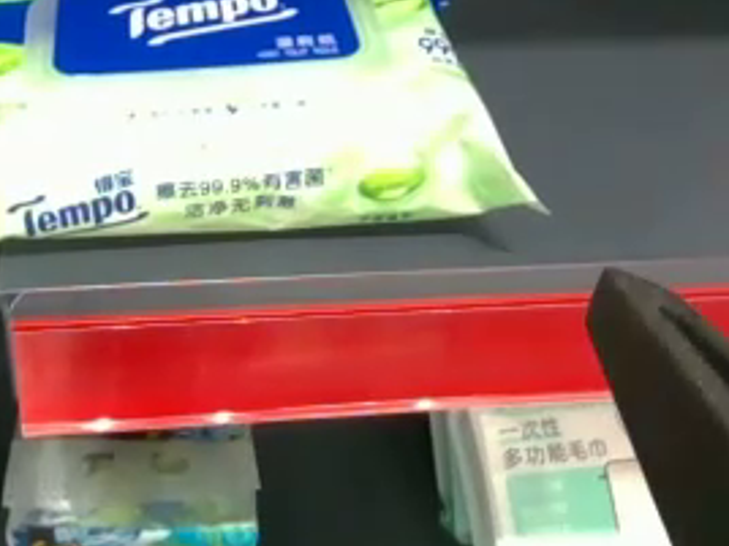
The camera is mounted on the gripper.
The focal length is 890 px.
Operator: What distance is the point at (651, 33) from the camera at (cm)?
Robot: 41.6 cm
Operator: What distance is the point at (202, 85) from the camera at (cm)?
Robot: 27.0 cm
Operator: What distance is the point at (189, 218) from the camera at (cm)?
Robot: 28.0 cm
